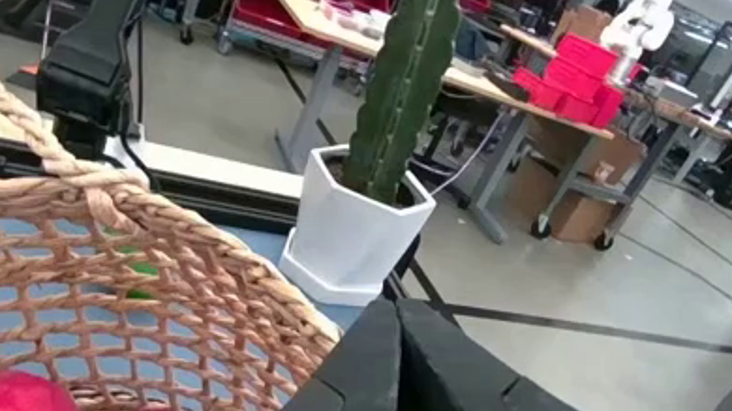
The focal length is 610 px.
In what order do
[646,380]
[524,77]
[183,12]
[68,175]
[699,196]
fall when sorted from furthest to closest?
[699,196] > [183,12] > [524,77] > [646,380] > [68,175]

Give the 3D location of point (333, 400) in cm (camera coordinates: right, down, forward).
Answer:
(-0.4, 2.2, 6.7)

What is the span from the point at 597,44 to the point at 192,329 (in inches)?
128.30

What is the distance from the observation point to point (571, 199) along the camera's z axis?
3594 millimetres

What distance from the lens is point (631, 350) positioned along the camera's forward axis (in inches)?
112.06

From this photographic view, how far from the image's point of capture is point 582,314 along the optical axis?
9.671ft

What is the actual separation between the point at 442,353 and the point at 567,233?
3793mm

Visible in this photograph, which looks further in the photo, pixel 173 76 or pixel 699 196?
pixel 699 196

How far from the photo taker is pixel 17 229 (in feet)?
1.00

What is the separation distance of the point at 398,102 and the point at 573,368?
7.165ft

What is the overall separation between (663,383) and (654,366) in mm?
111

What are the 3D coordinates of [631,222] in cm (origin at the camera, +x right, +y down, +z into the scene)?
(197.4, 12.9, 463.4)

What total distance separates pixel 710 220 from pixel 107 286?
6.04m

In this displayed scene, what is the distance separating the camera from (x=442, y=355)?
81mm

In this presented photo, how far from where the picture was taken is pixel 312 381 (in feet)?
0.24

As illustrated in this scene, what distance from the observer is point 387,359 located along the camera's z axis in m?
0.08

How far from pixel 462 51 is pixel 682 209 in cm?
312.3

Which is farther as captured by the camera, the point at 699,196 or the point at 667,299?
the point at 699,196

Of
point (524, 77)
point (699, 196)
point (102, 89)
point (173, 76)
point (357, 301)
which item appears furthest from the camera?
point (699, 196)

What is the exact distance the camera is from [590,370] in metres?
2.52

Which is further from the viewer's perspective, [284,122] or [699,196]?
[699,196]

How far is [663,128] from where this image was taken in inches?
143.53

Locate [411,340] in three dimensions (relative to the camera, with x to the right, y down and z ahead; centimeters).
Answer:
(0.6, 1.9, 8.7)
